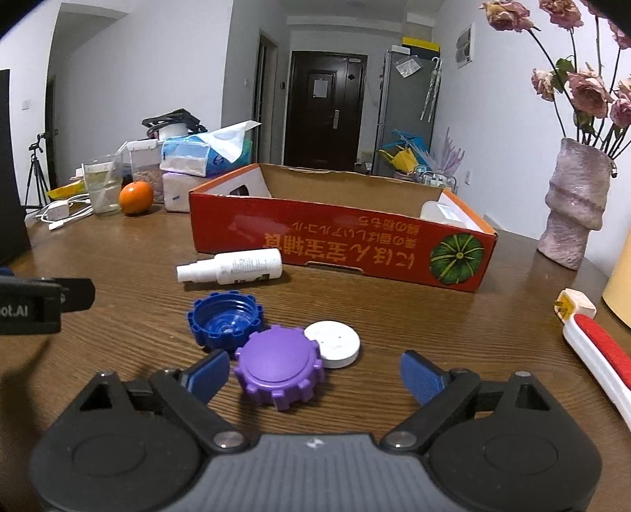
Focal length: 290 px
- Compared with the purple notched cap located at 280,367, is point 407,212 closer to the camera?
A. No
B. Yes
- A
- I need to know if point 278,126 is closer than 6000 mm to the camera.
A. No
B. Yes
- B
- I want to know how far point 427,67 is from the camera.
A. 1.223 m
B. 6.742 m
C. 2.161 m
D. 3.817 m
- C
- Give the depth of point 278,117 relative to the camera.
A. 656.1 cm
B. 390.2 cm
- B
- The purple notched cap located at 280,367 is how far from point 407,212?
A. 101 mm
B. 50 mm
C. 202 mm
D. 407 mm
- D
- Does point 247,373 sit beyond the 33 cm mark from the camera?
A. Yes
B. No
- B
